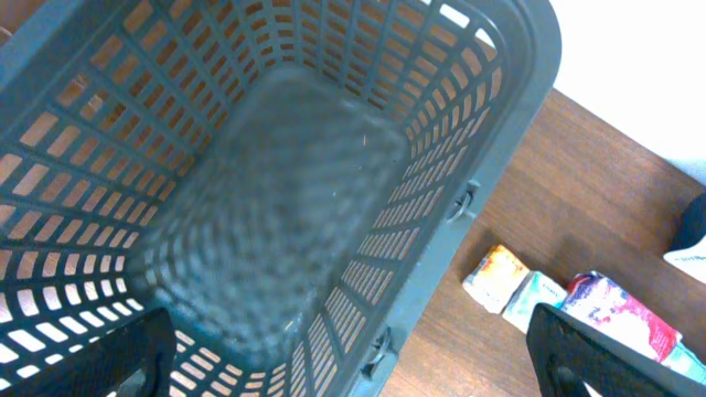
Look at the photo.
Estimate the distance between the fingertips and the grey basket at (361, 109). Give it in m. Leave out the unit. 0.418
